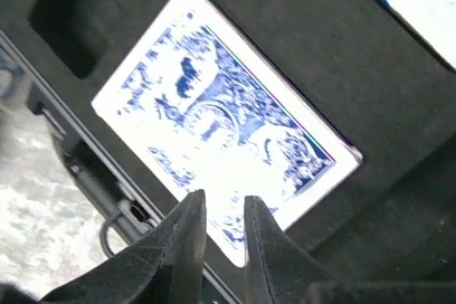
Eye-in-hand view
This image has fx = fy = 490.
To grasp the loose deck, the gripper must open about 9.0cm.
